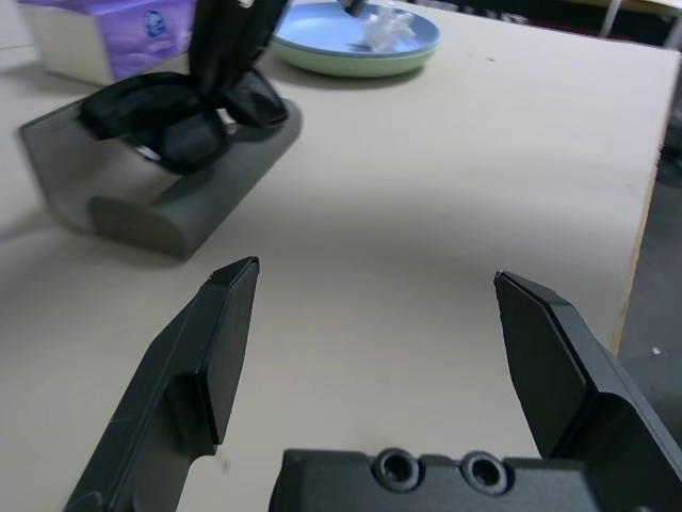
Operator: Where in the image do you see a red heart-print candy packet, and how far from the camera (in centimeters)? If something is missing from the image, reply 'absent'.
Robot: absent
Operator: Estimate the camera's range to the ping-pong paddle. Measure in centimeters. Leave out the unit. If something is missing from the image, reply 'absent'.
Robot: absent
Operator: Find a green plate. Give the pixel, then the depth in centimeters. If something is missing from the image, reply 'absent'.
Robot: (352, 65), 40.1 centimeters
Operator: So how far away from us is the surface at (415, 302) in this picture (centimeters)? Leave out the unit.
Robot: 20.4
